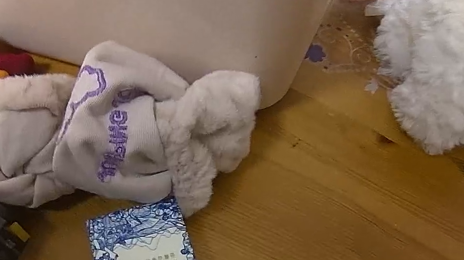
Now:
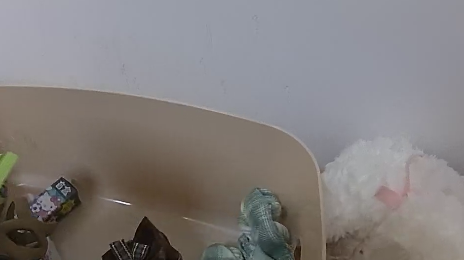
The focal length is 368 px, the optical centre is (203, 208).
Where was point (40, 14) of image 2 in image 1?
out of view
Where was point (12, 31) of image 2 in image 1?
out of view
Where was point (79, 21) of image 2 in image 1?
out of view
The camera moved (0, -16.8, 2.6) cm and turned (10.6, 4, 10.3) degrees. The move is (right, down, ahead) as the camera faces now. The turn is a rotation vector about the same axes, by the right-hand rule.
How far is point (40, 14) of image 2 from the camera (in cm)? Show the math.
In image 1: out of view, so can't triangulate
Depth ~ 28.4 cm
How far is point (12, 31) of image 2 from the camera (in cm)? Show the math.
In image 1: out of view, so can't triangulate
Depth ~ 30.2 cm
